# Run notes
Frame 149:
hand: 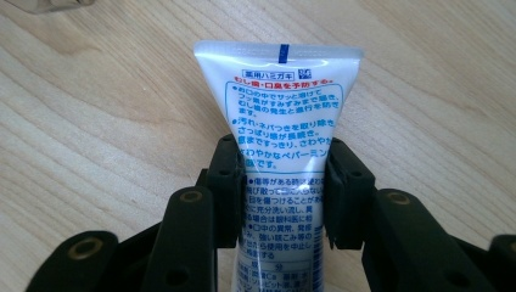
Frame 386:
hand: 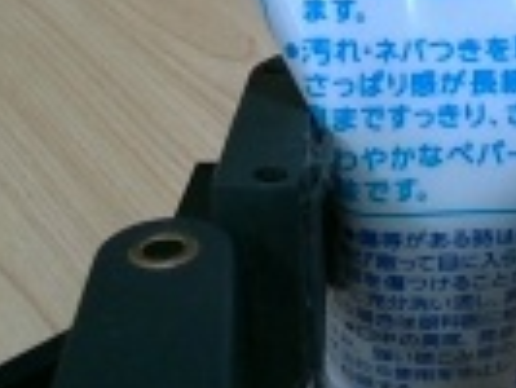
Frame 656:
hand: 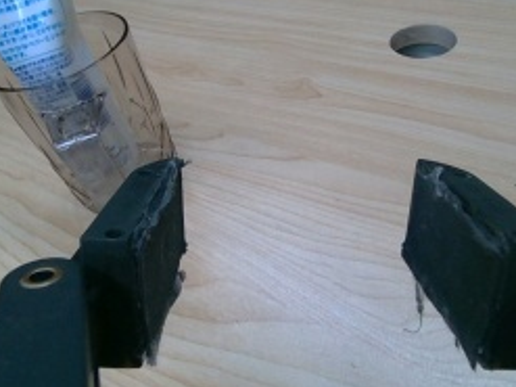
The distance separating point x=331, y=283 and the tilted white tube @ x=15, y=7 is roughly 19.8 cm.
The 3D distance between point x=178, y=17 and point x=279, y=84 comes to 18.0 cm.
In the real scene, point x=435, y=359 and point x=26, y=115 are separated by 22.3 cm, point to point.
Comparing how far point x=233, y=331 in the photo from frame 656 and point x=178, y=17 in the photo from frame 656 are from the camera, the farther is point x=178, y=17 in the photo from frame 656.
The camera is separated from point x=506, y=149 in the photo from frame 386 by 8.2 cm.
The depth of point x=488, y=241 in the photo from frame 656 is 7.5 cm.
